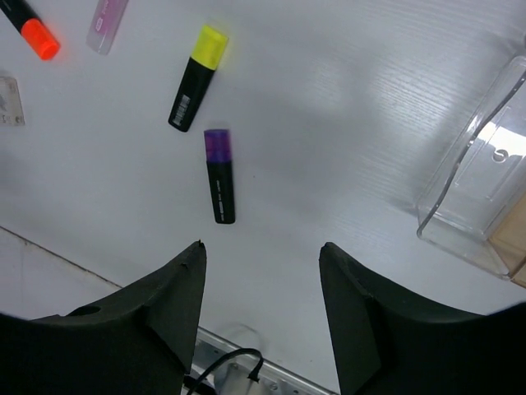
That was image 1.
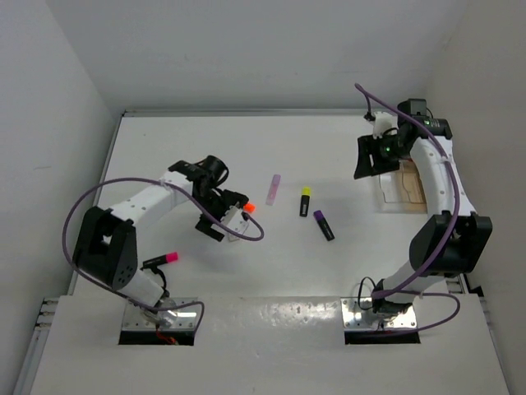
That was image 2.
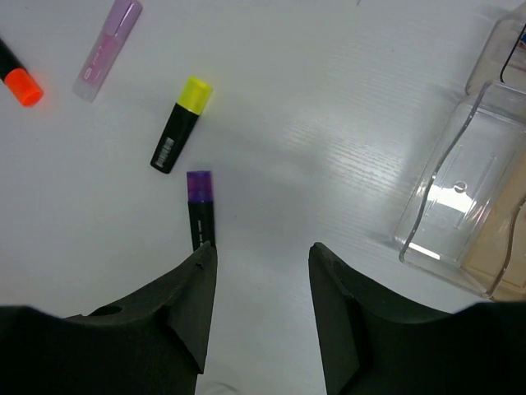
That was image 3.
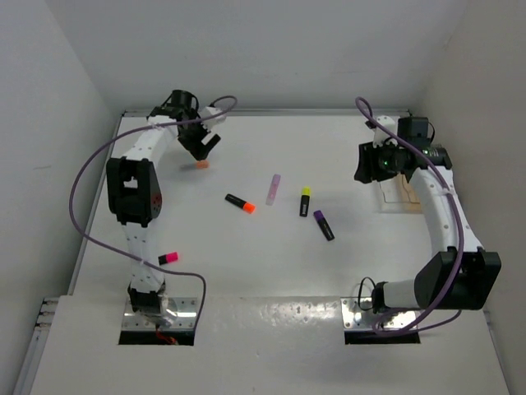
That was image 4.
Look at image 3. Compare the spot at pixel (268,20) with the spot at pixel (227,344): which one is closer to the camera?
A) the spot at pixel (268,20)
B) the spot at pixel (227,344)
A
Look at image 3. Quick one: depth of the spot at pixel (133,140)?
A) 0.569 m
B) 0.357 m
B
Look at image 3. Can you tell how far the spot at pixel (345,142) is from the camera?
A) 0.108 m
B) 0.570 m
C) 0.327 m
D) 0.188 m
C
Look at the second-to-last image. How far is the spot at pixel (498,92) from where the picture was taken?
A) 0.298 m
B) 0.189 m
A
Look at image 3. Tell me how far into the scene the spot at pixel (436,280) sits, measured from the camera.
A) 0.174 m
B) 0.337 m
B
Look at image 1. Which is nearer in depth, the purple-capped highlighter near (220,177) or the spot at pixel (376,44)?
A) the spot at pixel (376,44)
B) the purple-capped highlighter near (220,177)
A
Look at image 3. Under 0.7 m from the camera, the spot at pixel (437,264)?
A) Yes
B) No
A
